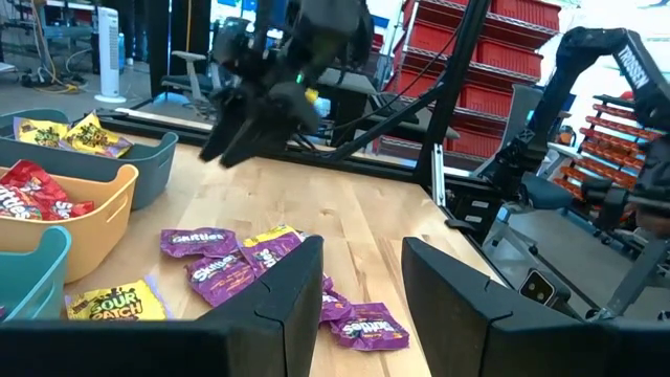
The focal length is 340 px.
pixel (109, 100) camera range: 3.5 meters
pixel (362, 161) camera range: 0.9 meters
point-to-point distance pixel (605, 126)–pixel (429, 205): 3.9 meters
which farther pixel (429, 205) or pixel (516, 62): pixel (516, 62)
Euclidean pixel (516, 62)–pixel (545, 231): 1.7 meters
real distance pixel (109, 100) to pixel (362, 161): 3.7 meters
